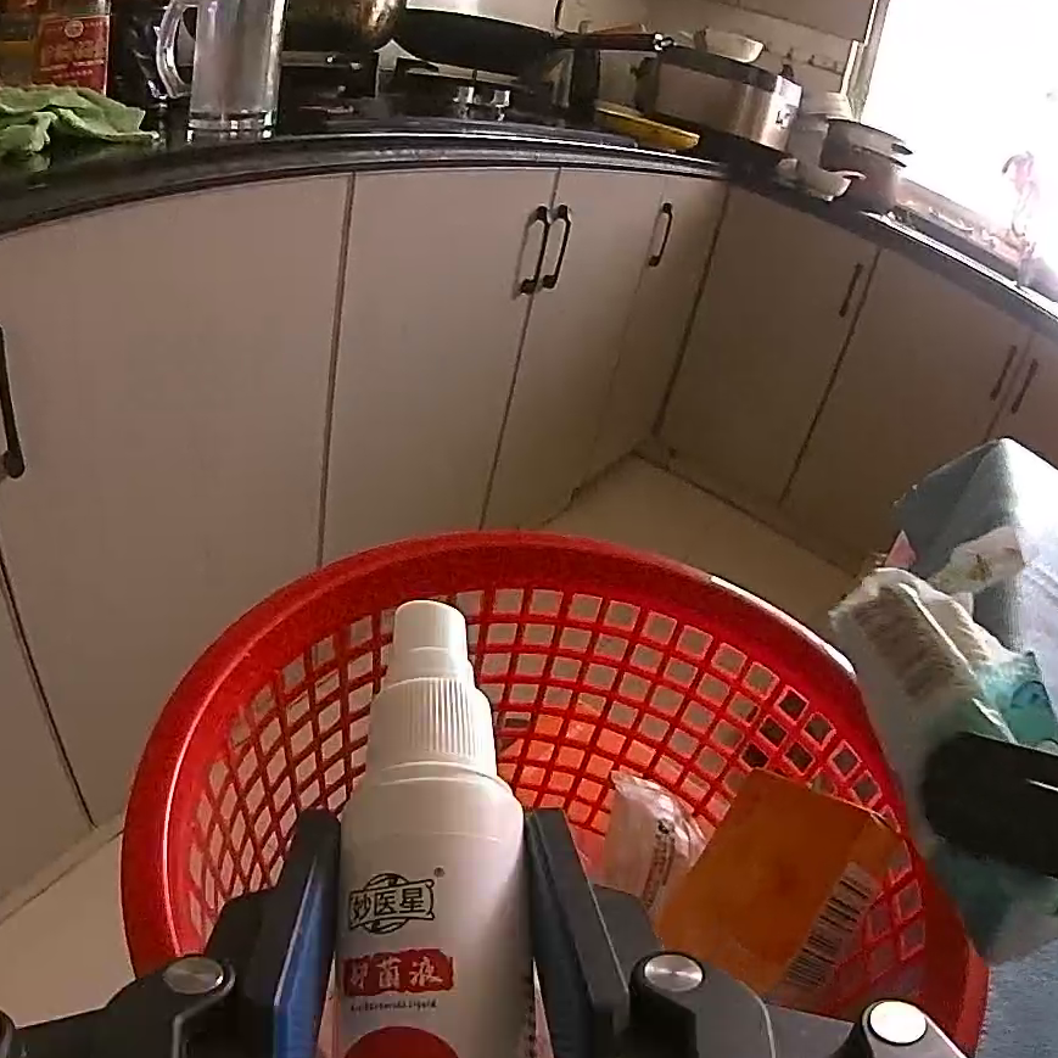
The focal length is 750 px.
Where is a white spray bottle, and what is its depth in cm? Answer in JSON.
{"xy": [434, 924], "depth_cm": 9.6}
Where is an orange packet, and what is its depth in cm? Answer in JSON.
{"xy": [774, 900], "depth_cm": 17.7}
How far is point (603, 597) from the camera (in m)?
0.236
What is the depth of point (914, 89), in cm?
129.5
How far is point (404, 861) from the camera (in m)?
0.103
